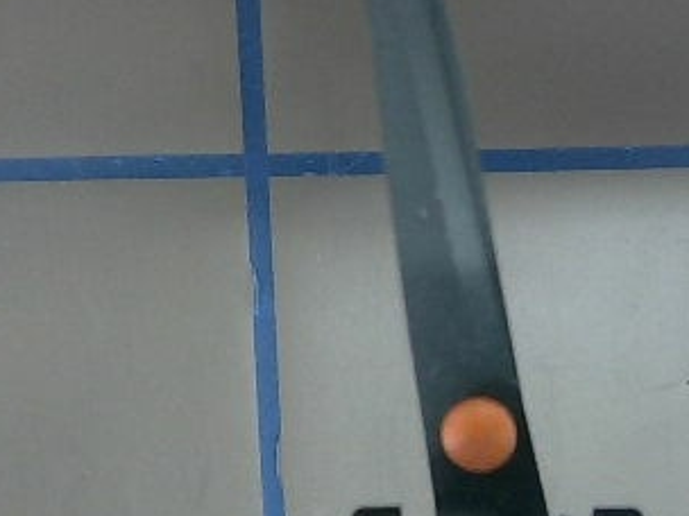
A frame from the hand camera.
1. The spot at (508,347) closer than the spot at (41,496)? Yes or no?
Yes
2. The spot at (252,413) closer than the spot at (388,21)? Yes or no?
No
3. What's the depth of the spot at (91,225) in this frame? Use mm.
I'd estimate 455 mm.
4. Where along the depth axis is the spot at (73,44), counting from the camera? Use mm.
Depth: 442 mm.
